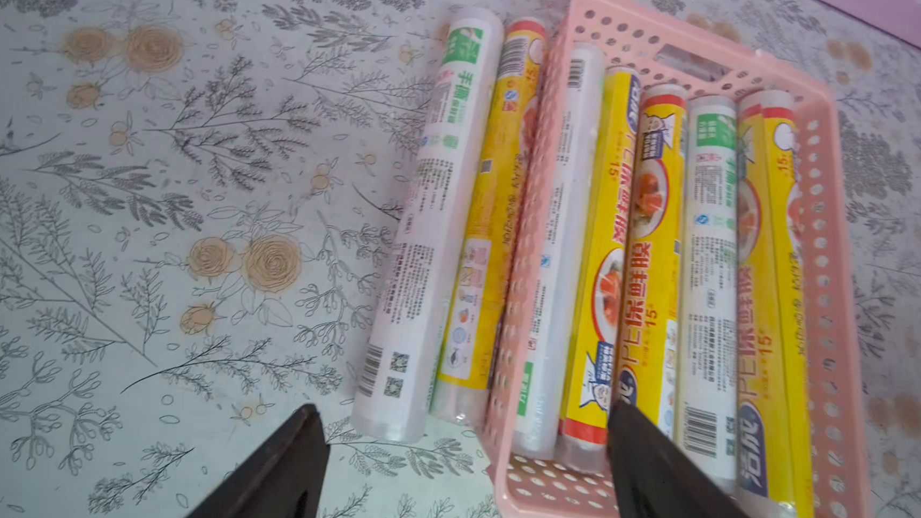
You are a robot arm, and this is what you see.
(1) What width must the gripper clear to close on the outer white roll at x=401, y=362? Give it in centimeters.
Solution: about 4.4 centimeters
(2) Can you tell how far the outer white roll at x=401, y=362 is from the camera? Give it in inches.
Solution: about 8.6 inches
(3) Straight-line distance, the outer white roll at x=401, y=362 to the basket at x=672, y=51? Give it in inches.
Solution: about 12.7 inches
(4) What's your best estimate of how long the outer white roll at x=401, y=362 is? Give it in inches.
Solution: about 11.6 inches
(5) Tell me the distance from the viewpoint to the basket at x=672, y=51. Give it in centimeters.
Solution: about 31.4 centimeters
